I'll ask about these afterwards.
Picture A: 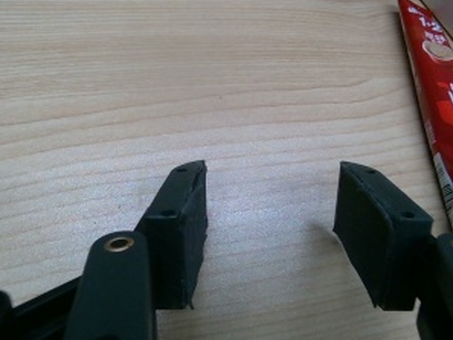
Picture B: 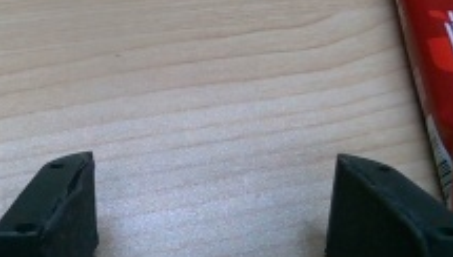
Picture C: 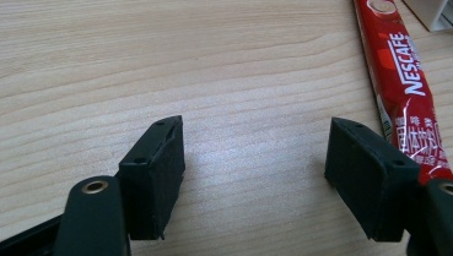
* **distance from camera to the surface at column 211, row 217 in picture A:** 4.5 inches
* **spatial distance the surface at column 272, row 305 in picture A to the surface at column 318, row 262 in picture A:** 0.8 inches
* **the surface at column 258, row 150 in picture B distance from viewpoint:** 4.9 inches
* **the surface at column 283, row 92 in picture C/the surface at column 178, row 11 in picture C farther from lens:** The surface at column 178, row 11 in picture C
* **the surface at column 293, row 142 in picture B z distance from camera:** 5.0 inches
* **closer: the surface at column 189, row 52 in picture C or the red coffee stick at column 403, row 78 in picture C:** The red coffee stick at column 403, row 78 in picture C
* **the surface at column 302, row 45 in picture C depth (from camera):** 5.6 inches
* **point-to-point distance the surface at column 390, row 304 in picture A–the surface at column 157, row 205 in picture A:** 2.2 inches
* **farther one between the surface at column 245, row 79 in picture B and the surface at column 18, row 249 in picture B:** The surface at column 245, row 79 in picture B
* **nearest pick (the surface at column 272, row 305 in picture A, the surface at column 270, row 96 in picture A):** The surface at column 272, row 305 in picture A
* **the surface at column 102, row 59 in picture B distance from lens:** 5.4 inches
